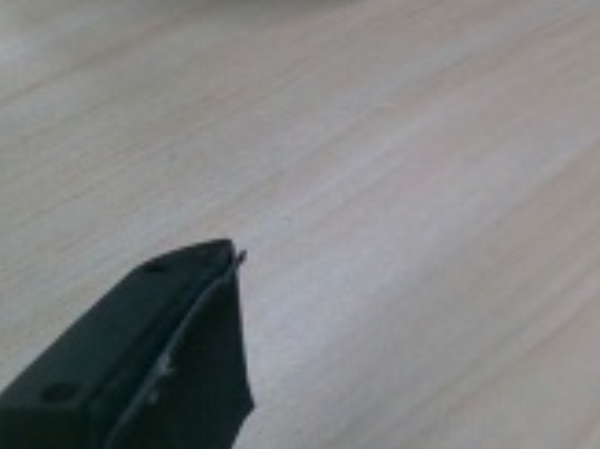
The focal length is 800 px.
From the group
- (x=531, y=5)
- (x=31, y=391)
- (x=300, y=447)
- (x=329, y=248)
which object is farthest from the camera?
(x=531, y=5)

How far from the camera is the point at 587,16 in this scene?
215mm

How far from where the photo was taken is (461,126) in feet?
0.621

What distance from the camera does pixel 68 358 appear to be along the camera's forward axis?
76mm

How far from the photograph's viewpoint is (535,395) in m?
0.156

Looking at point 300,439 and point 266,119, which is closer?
point 300,439

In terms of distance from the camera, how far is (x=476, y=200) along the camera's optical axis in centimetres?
17.9

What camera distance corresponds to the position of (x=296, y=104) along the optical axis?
187 millimetres

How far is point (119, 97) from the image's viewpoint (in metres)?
0.182

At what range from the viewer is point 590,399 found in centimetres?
15.6

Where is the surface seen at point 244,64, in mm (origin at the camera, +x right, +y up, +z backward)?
(-12, 37, -191)

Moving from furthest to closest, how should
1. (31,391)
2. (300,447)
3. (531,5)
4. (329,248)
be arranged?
(531,5)
(329,248)
(300,447)
(31,391)

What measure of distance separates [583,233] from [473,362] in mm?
44

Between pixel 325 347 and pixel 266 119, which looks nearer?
pixel 325 347

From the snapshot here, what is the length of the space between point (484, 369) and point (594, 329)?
2.8 centimetres

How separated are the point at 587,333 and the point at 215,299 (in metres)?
0.102

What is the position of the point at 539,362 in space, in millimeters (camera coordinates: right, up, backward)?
(49, -29, -159)

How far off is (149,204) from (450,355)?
68mm

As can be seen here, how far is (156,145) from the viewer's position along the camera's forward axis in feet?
0.581

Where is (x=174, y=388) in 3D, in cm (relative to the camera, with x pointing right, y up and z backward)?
(-1.2, -1.6, -8.2)

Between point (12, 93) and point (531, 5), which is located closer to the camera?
point (12, 93)

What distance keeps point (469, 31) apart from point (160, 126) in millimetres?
84

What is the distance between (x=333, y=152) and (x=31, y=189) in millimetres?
61
